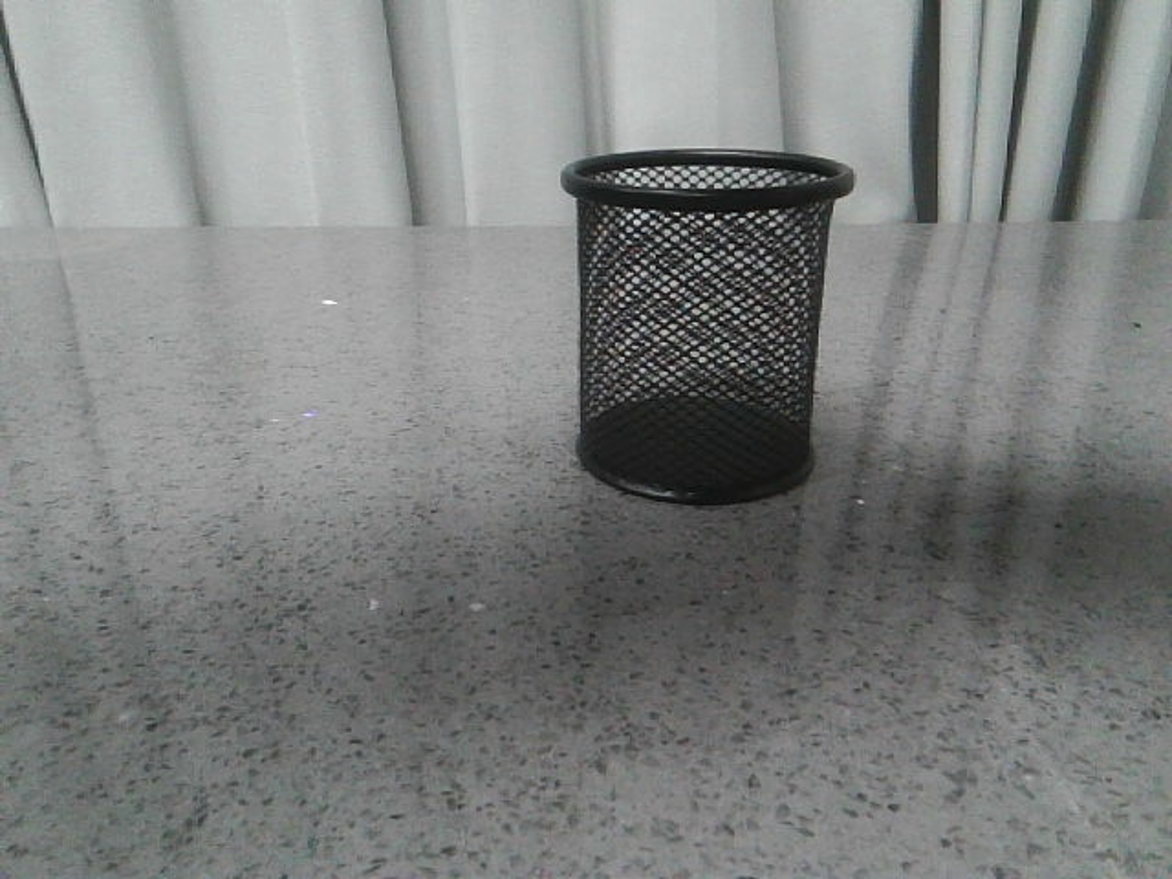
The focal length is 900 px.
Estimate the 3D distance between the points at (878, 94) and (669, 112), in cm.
16.1
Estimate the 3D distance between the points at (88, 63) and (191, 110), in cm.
7.3
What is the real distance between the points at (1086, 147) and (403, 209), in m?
0.532
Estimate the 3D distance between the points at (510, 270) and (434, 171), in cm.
10.1
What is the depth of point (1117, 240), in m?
0.674
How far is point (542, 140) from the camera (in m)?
0.649
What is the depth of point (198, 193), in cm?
69.5
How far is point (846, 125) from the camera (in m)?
0.685
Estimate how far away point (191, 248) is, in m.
0.680
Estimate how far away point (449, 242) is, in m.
0.717
